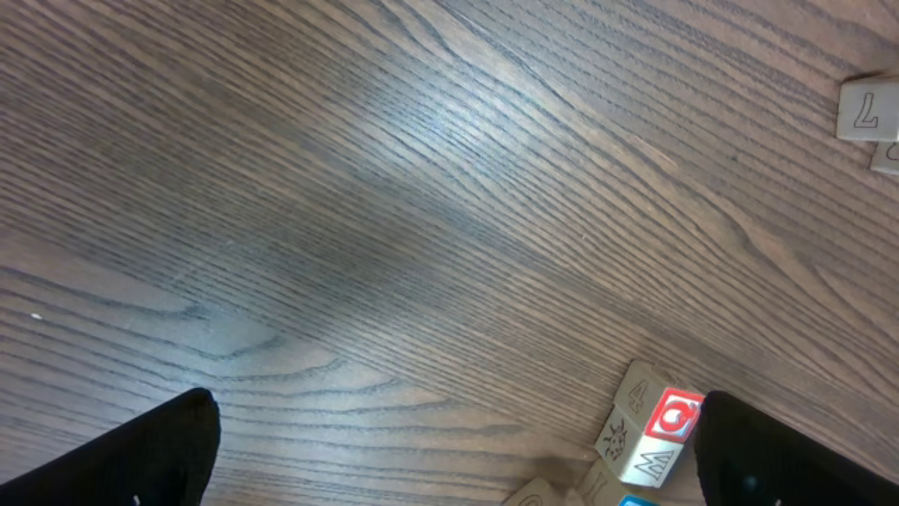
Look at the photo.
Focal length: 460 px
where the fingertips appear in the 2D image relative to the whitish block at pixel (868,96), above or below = below
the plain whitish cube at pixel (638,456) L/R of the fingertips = right
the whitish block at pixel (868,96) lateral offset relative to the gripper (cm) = 21.1 to the right
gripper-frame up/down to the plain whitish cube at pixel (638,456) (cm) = 13.4 down
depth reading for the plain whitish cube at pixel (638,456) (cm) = 24.5
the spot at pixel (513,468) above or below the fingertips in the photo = below
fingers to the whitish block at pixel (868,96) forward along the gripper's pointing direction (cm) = 17.0
